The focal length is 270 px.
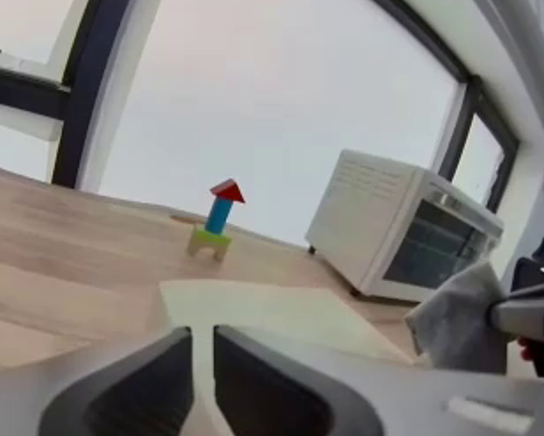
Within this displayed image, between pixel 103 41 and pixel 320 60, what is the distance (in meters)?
0.749

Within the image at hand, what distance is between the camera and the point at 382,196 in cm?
51.7

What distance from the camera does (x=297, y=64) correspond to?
886mm

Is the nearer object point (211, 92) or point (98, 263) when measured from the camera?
point (98, 263)

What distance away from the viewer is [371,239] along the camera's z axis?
0.518 meters

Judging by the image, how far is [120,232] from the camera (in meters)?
0.372

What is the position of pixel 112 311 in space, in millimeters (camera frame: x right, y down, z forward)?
(-152, 96, 224)

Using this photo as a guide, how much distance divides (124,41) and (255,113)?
489mm

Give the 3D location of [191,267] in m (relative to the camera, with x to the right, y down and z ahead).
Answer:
(-0.117, 0.075, 0.379)

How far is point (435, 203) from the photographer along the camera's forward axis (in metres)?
0.475

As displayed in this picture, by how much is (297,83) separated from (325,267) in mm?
655

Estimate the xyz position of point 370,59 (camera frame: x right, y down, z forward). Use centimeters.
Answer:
(43.0, -63.8, 100.5)

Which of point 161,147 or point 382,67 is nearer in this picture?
point 161,147

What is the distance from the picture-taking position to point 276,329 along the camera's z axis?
0.224m

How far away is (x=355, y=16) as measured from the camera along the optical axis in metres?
0.918

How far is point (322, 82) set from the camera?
948 mm

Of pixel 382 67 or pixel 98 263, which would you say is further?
pixel 382 67

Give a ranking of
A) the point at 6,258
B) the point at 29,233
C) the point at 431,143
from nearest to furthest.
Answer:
1. the point at 6,258
2. the point at 29,233
3. the point at 431,143

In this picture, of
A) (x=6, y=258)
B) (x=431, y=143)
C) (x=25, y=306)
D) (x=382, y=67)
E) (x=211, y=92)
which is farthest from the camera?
(x=431, y=143)

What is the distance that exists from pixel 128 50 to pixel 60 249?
69.6cm

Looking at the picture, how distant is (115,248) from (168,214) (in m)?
0.217

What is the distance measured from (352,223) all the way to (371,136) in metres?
0.710

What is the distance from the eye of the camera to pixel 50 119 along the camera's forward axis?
575 millimetres
